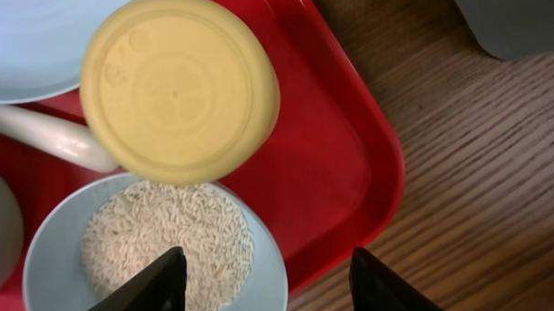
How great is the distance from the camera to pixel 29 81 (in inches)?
6.02

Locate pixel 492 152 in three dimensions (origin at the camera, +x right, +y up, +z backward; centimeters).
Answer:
(13.4, 0.2, -18.8)

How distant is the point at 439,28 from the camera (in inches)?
6.74

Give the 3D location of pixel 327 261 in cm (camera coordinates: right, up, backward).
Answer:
(3.0, -6.3, -17.6)

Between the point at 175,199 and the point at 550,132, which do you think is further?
the point at 550,132

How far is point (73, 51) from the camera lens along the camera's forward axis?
155mm

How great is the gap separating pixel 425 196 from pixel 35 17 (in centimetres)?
24.3

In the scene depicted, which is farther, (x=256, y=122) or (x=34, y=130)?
(x=34, y=130)

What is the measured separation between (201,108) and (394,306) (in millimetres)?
69

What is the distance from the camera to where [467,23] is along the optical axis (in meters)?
0.171

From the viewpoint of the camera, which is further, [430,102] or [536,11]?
[430,102]

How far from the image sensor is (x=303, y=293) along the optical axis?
0.197 meters

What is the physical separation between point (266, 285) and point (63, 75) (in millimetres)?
155

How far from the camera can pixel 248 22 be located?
162mm

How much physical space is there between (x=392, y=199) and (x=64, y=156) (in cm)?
18.3

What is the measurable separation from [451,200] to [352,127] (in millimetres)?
82

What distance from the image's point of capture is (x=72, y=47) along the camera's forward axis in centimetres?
15.5

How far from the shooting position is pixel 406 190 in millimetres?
188

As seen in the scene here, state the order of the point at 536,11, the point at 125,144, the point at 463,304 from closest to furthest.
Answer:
the point at 125,144 → the point at 536,11 → the point at 463,304

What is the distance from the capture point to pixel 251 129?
0.293ft

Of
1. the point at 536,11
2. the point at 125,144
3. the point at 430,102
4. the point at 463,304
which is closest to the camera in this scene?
the point at 125,144

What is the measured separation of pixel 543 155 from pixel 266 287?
7.48 inches

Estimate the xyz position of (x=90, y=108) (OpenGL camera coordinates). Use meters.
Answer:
(-0.054, 0.014, -0.085)
